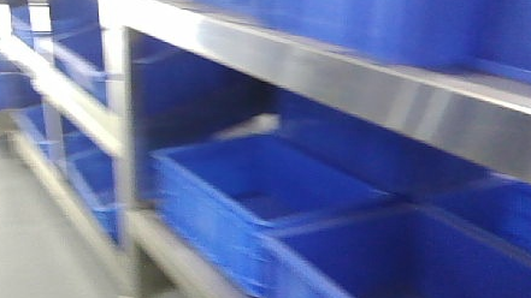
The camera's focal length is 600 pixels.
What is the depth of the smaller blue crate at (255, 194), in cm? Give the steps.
Physical span ≈ 29.1 cm
Endpoints: (204, 254), (296, 148)
Span in pixels = √((296 - 204)² + (254 - 148)²) = 140 px
Depth = focal length × physical span / span in pixels = 600 × 29.1 / 140 = 124.7 cm
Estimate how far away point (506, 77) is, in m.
0.626
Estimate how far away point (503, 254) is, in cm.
95.3
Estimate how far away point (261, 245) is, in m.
0.974
